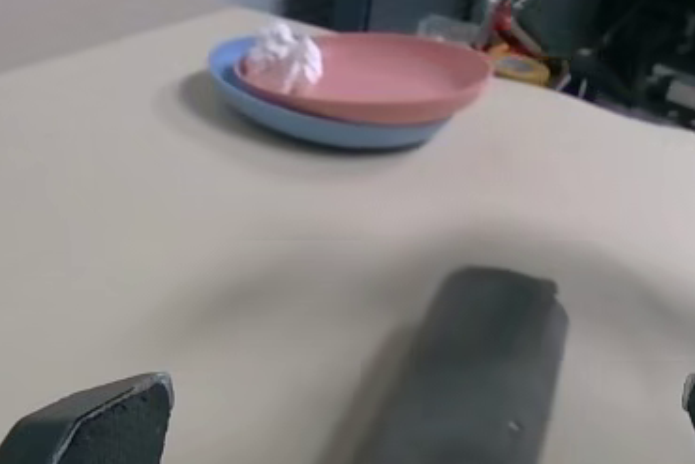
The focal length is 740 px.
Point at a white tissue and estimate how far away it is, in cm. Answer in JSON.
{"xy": [282, 53], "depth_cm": 53.7}
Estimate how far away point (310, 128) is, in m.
0.498
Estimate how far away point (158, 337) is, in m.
0.310
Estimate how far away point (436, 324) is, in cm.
31.7
